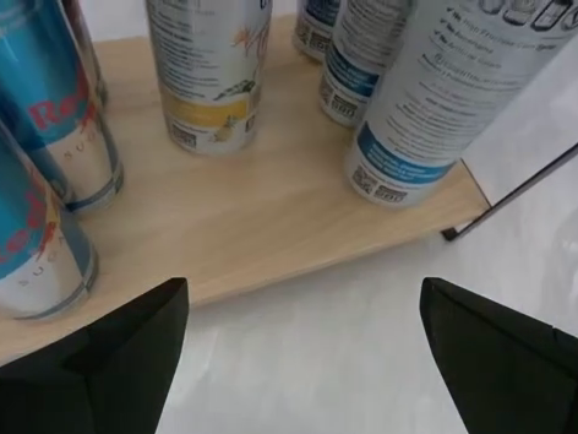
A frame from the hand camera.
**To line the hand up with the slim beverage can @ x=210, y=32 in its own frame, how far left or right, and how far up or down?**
left 3.3 cm, then up 7.4 cm

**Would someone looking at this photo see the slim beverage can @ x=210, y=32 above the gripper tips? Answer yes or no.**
yes

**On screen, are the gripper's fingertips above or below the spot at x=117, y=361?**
above

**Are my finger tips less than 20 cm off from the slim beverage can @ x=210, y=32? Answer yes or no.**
yes

